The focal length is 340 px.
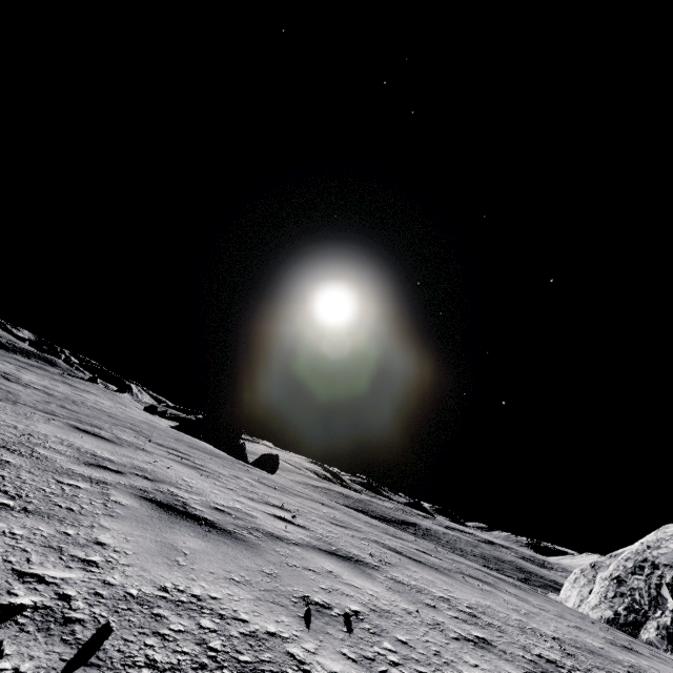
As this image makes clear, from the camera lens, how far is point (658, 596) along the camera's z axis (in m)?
9.52

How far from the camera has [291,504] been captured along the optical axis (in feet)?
21.9

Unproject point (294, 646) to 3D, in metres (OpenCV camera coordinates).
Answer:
(-0.19, 1.43, 1.55)

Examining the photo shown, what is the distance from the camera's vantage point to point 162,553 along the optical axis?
202 centimetres

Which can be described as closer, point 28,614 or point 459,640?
point 28,614

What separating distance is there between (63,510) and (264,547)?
1.53 meters

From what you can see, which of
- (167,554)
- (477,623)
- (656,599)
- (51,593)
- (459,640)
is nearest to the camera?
(51,593)

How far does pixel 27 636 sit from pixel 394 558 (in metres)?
4.82

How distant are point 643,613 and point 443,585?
1007cm

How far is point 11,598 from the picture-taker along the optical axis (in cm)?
119

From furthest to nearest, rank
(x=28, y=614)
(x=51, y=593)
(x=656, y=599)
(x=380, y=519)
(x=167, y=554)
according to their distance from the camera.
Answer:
(x=380, y=519)
(x=656, y=599)
(x=167, y=554)
(x=51, y=593)
(x=28, y=614)

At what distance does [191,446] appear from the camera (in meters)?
11.8

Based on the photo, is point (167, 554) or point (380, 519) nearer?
point (167, 554)

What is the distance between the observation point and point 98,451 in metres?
4.49

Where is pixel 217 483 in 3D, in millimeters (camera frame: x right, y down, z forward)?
(-1997, 2454, 5629)

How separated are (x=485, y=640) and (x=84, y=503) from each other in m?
3.25

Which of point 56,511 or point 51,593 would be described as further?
point 56,511

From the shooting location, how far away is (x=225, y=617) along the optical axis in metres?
1.58

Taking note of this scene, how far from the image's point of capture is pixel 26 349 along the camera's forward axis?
5716cm

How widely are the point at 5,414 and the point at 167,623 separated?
204 inches

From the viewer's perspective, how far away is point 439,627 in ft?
8.46

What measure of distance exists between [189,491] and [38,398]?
767 centimetres

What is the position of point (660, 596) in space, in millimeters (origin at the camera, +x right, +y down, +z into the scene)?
(9121, 7317, 9461)
